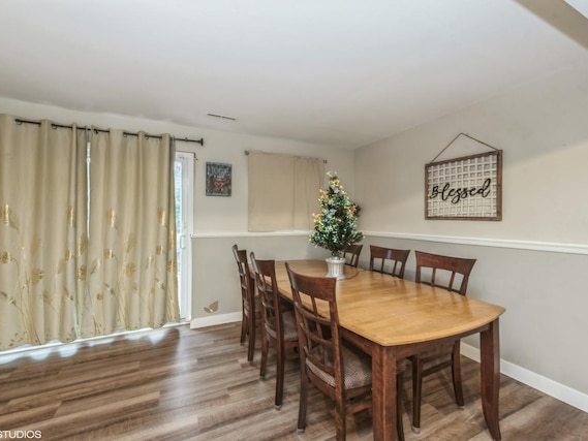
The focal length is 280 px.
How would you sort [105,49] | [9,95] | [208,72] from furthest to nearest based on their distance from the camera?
[9,95] → [208,72] → [105,49]

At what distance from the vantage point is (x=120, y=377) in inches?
85.4

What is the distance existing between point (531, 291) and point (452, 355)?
0.91m

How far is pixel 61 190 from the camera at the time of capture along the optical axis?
2.53 m

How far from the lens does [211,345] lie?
2.73 m

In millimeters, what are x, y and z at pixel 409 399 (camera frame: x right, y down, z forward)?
(809, 1251, 1953)

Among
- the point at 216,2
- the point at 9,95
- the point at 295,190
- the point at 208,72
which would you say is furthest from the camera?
the point at 295,190

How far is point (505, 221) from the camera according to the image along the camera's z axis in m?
2.30

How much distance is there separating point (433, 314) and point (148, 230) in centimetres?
268

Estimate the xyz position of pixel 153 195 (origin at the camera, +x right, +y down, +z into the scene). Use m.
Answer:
(-1.48, -0.26, 2.88)

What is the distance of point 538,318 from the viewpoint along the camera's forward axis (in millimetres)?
2090

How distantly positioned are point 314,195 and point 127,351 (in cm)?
272

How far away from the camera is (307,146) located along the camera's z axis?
12.5 feet

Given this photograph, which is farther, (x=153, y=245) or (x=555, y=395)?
(x=153, y=245)

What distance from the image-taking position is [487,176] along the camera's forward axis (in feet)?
7.94

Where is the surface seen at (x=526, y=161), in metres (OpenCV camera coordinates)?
(1.80, -0.45, 2.17)

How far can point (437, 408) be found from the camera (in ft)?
6.06

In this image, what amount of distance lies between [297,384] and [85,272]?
2.23m

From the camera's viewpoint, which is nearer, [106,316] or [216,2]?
[216,2]

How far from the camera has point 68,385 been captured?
206 cm

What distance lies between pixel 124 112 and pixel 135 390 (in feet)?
8.12

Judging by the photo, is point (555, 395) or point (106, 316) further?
point (106, 316)

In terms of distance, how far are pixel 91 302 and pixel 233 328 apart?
1.43 metres
